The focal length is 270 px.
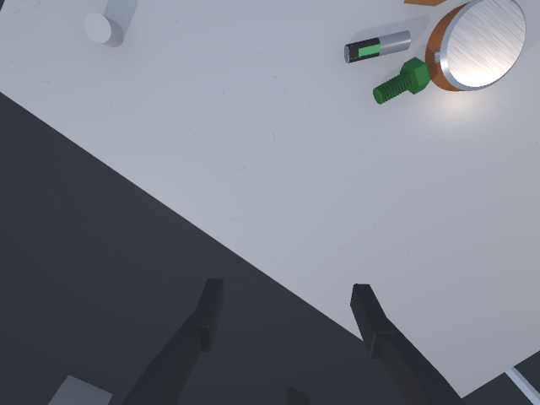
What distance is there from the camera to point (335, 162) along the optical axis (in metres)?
0.339

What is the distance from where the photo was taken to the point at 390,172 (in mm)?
347

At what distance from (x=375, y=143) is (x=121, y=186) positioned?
1041mm

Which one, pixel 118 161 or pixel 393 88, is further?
pixel 118 161

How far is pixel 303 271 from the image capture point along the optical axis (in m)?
0.400

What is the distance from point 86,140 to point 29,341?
1.657m

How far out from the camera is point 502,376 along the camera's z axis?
62.32 inches

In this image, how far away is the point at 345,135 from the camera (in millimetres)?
327

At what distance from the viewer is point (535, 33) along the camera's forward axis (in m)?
0.292

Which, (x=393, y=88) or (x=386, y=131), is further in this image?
(x=386, y=131)

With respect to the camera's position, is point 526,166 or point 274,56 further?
point 526,166

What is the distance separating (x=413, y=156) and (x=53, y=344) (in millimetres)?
1850

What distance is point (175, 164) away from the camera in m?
0.334

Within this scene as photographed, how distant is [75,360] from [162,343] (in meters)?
0.489

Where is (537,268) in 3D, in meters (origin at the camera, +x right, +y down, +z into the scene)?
(0.415, 0.103, 0.412)

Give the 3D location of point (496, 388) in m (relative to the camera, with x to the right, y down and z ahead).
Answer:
(1.386, 1.138, 1.622)

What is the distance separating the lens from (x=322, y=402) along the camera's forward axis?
1.618 m
